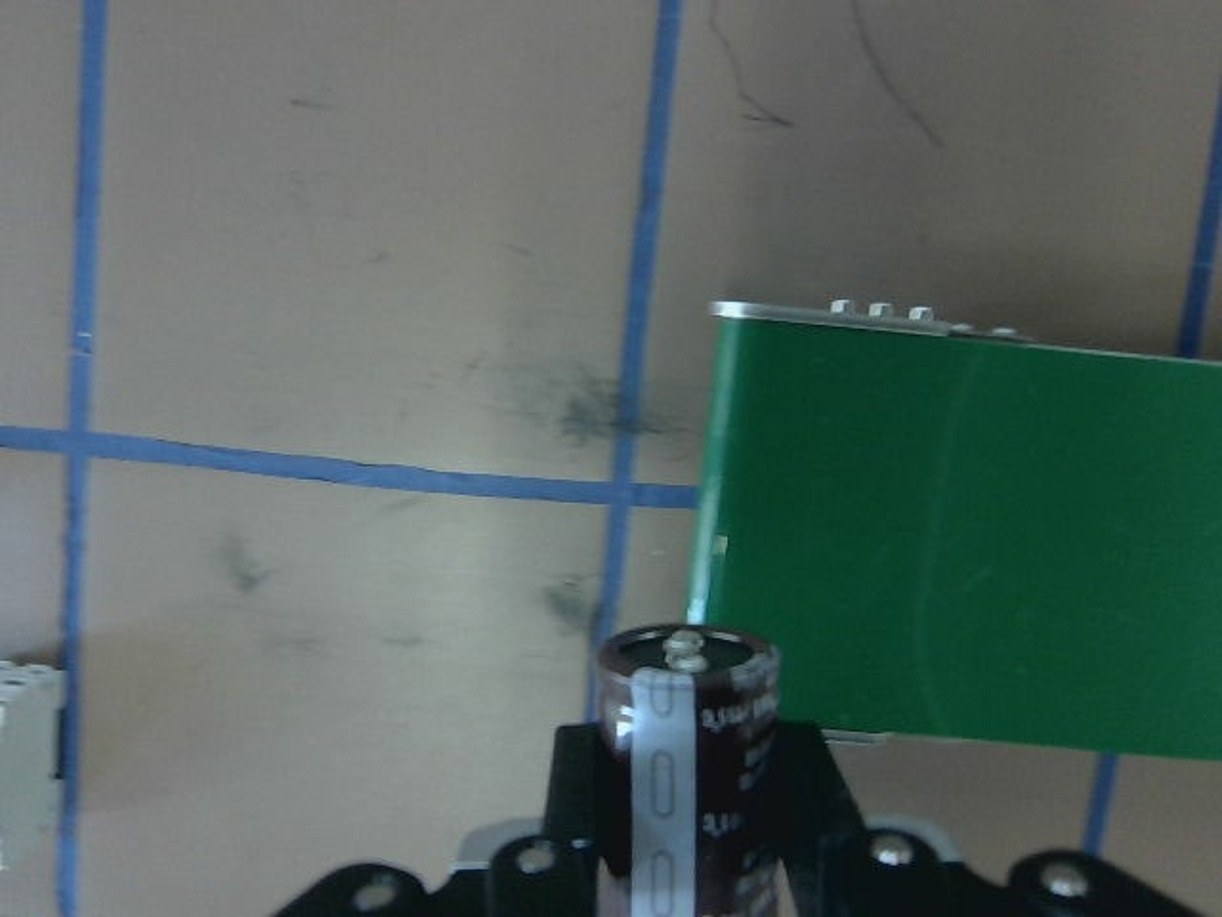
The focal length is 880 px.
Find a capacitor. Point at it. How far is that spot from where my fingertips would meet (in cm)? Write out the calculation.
Where the fingertips would meet: at (684, 779), depth ≈ 16.0 cm
Capacitor: at (684, 692), depth ≈ 13.2 cm
Ahead = object depth - fingertip depth = 13.2 - 16.0 = -2.8 cm
Right of the fingertips ≈ -0.2 cm
Down from the fingertips ≈ -2.3 cm
Distance = √(ahead² + right² + down²) = √((-2.8)² + (-0.2)² + (-2.3)²) = 3.6 cm
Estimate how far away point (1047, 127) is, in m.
0.38
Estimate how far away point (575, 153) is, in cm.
37.7
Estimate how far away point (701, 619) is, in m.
0.33
